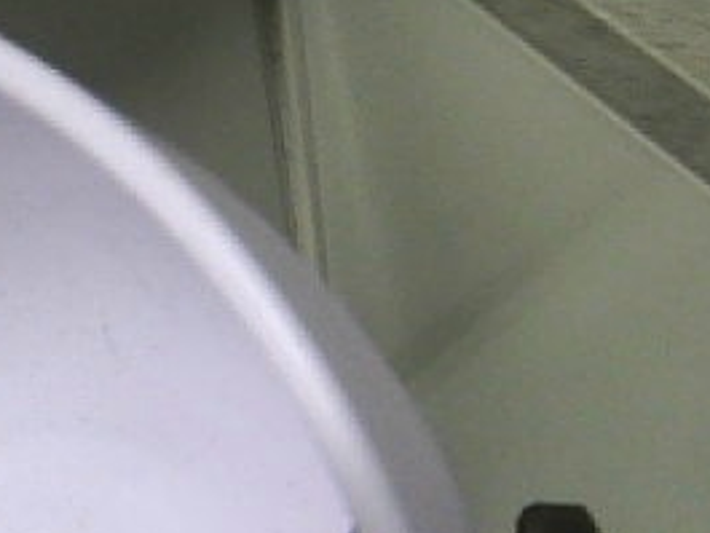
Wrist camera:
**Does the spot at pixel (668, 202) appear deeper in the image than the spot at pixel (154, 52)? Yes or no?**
No.

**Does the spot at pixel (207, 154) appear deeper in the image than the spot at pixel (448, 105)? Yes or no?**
Yes.

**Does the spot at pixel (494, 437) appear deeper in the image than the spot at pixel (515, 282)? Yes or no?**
Yes.

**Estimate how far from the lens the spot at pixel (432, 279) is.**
821 millimetres.

